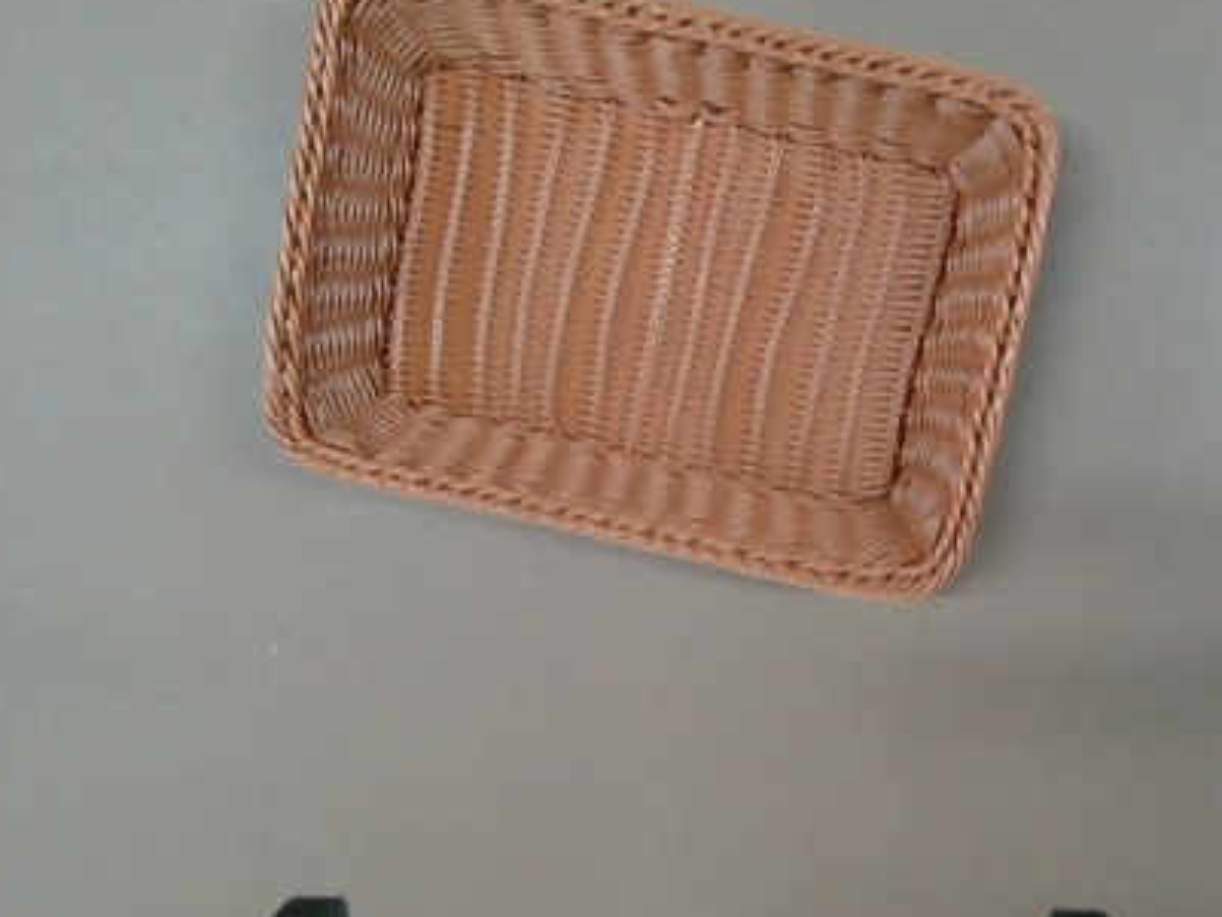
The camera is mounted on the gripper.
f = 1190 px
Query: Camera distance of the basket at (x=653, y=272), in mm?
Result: 603mm
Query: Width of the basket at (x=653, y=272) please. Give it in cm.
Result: 24.6cm
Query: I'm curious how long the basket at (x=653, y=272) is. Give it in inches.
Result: 13.6in
